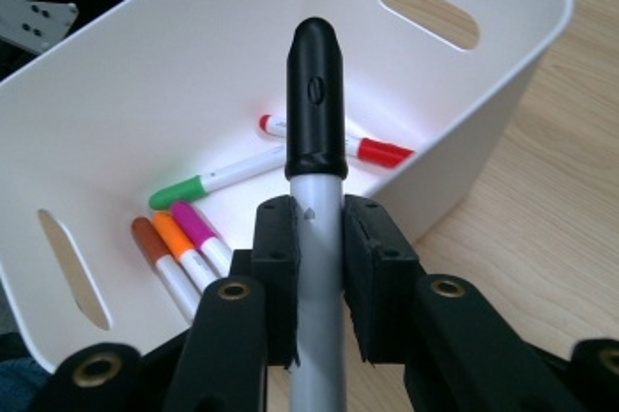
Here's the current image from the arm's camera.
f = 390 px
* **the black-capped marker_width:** 1.6 cm
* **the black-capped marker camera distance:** 10.1 cm
